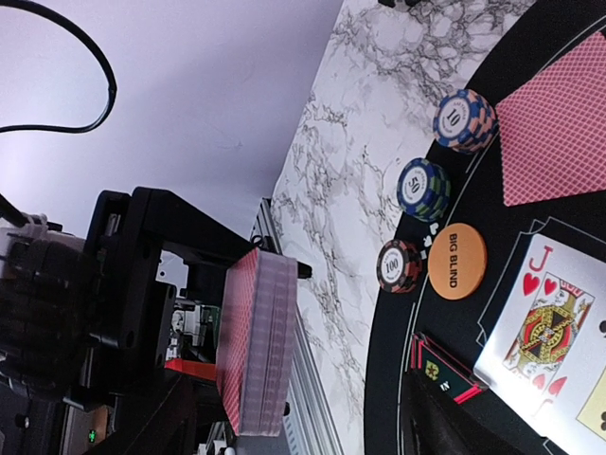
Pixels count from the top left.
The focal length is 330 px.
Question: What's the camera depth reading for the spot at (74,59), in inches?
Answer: About 17.3 in.

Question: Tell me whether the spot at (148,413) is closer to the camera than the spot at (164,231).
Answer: Yes.

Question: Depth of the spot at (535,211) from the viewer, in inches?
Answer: About 5.6 in.

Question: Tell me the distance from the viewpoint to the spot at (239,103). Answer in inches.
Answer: About 22.6 in.

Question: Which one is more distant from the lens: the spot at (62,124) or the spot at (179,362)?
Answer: The spot at (179,362).

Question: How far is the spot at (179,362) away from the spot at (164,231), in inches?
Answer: About 27.8 in.

